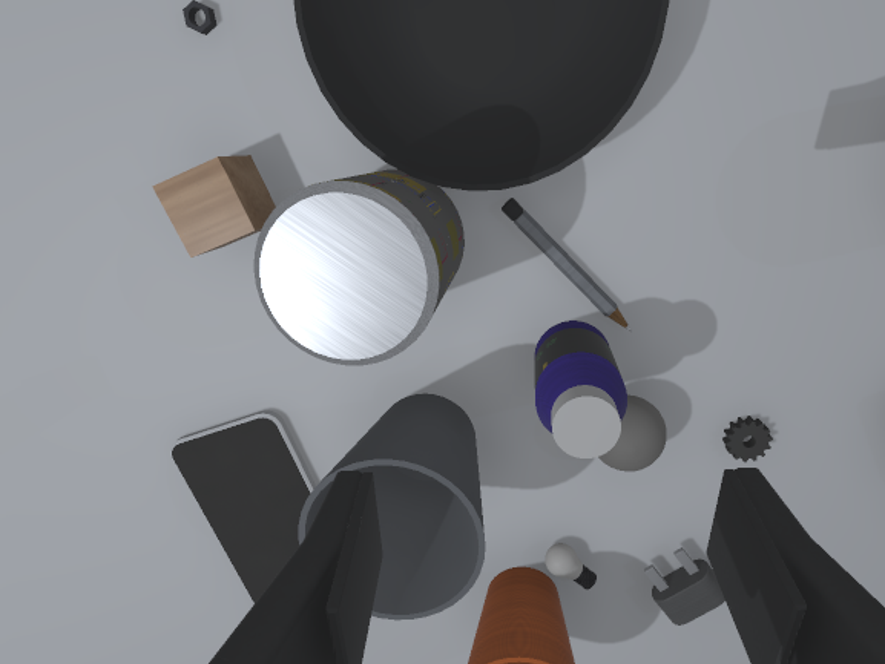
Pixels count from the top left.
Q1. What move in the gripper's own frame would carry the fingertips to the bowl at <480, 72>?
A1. 1.4 cm to the left / 5.4 cm up / 25.6 cm forward

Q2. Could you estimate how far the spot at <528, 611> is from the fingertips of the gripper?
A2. approx. 27.8 cm

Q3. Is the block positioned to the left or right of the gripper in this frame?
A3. left

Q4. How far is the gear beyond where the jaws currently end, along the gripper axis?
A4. approx. 21.0 cm

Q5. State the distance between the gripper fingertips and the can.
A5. approx. 15.4 cm

